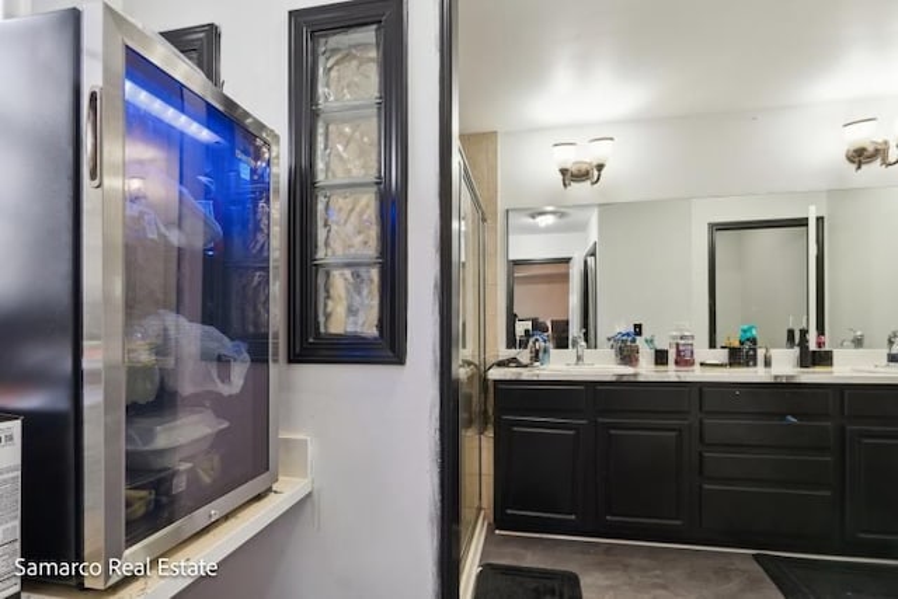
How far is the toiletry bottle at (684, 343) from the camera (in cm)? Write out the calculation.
Endpoints: (681, 324), (683, 367)
Physical span ≈ 26.5 cm
Span in pixels = √((683 - 681)² + (367 - 324)²) = 43 px
Focal length ≈ 450 px
Depth = focal length × physical span / span in pixels = 450 × 26.5 / 43 = 277.3 cm
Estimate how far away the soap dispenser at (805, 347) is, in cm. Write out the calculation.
Endpoints: (804, 327), (805, 367)
Physical span ≈ 23.4 cm
Span in pixels = √((805 - 804)² + (367 - 327)²) = 40 px
Depth = focal length × physical span / span in pixels = 450 × 23.4 / 40 = 263.2 cm
